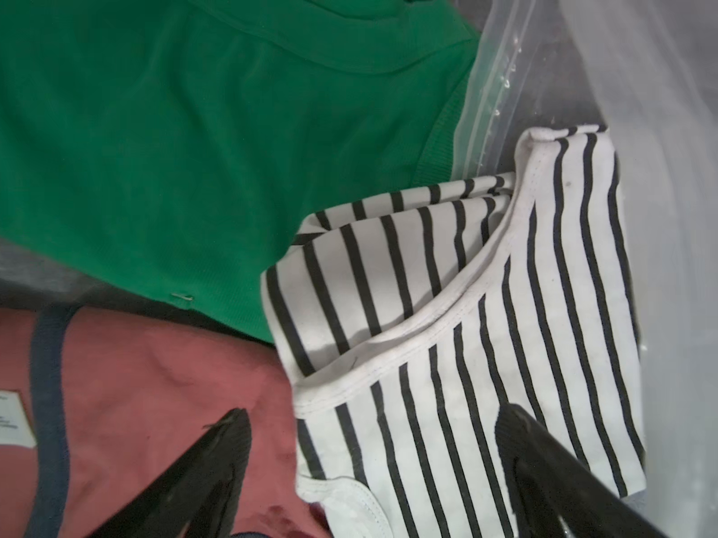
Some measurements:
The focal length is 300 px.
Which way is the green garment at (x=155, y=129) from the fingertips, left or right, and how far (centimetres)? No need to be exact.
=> 11 left
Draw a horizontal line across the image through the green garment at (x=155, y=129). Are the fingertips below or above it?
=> Below.
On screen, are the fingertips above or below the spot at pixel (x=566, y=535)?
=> Above.
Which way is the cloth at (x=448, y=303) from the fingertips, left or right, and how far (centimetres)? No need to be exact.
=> 4 right
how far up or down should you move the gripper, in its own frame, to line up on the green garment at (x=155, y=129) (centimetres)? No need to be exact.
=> 8 up
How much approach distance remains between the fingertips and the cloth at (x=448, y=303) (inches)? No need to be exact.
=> 3
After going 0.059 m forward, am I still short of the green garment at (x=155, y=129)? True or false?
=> True.
